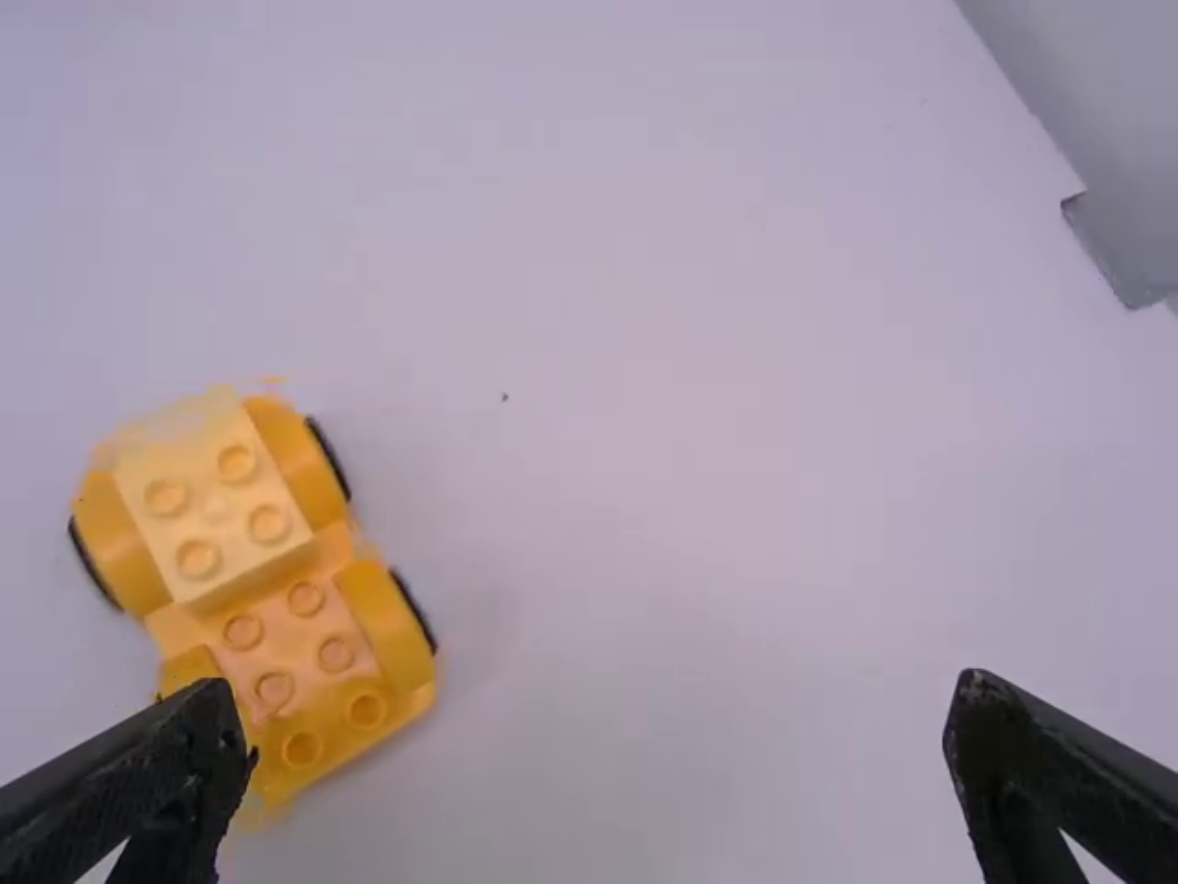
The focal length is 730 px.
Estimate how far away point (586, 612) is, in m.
0.220
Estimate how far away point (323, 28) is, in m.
0.262
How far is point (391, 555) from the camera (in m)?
0.209
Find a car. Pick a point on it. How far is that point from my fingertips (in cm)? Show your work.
Where the fingertips would meet: at (596, 715), depth ≈ 9.5 cm
Car: at (214, 529), depth ≈ 16.0 cm
Forward = object depth − fingertip depth = 16.0 − 9.5 = 6.5 cm
Right of the fingertips ≈ -8.5 cm
Down from the fingertips ≈ -1.7 cm
Distance = √(forward² + right² + down²) = √(6.5² + (-8.5)² + (-1.7)²) = 10.8 cm
